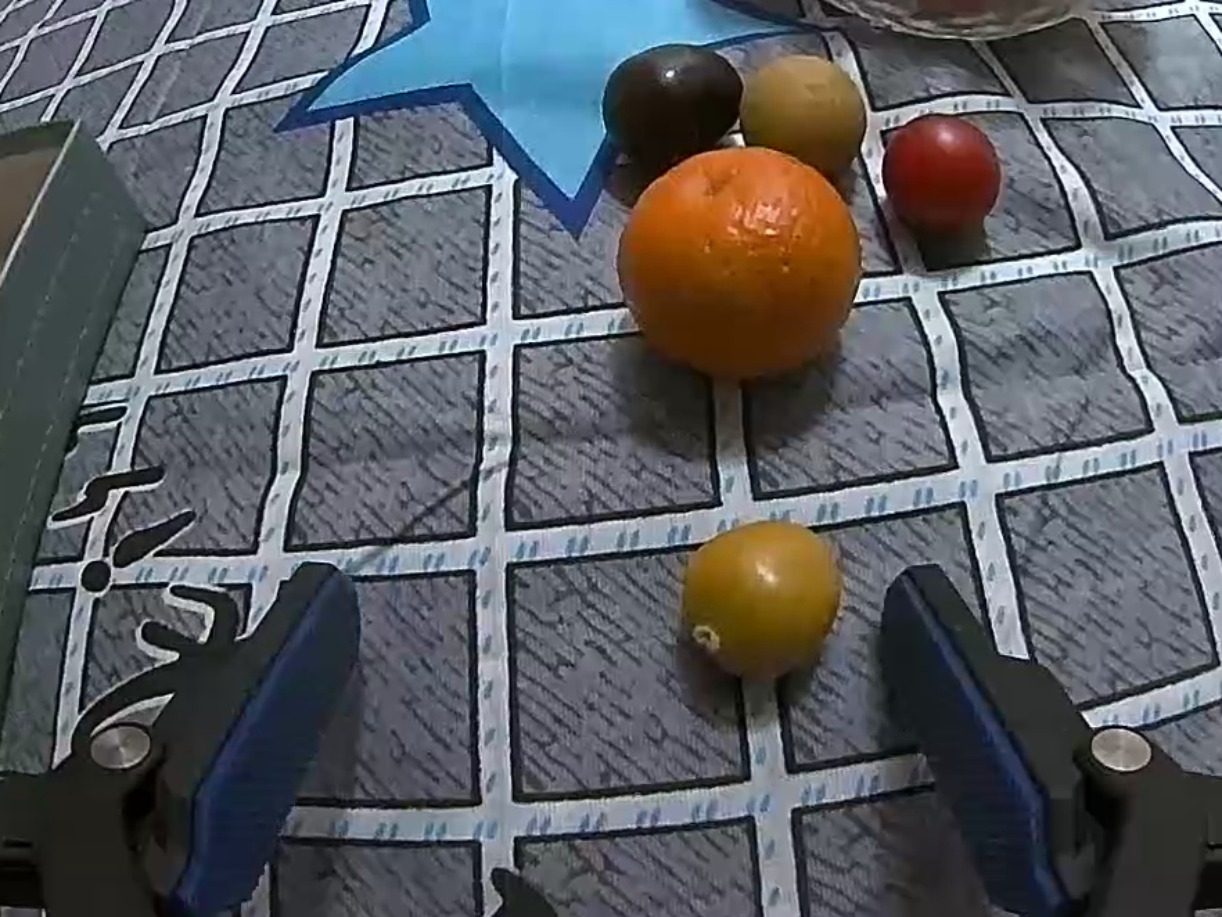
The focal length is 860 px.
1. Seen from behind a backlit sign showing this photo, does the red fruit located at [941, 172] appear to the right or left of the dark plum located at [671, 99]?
Left.
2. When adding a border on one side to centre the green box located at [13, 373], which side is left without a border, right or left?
Right.
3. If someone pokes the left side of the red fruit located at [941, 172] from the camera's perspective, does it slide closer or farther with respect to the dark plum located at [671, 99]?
Farther.
